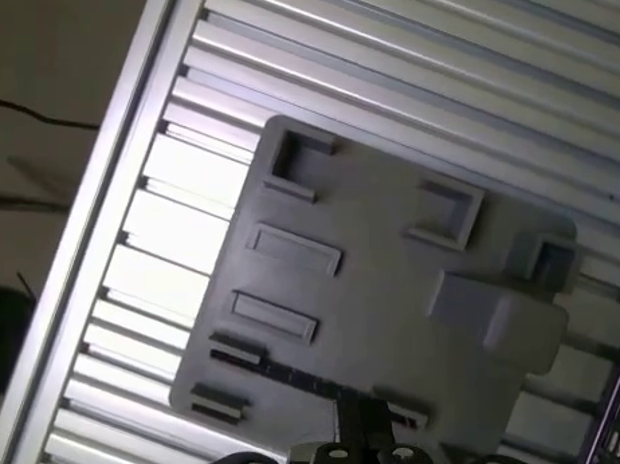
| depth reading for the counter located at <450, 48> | 355 millimeters |
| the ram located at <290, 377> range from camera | 337 millimeters |
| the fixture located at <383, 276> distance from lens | 344 millimeters |
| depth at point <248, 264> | 344 millimeters |
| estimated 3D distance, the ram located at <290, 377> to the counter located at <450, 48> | 240 millimeters |
